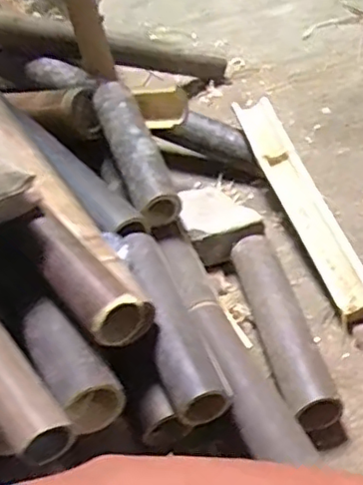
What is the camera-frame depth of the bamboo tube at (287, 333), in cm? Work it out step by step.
Edge pixels: (241, 239), (325, 428)
Actual size across the view ≈ 28.1 cm
Size in pixels = √((325 - 241)² + (428 - 239)²) = 207 px
Focal length ≈ 610 px
Distance from the camera = focal length × actual size / size in pixels = 610 × 28.1 / 207 = 82.8 cm
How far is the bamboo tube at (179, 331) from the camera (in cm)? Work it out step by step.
Edge pixels: (123, 238), (214, 420)
Actual size across the view ≈ 25.0 cm
Size in pixels = √((214 - 123)² + (420 - 238)²) = 203 px
Distance from the camera = focal length × actual size / size in pixels = 610 × 25.0 / 203 = 75.1 cm
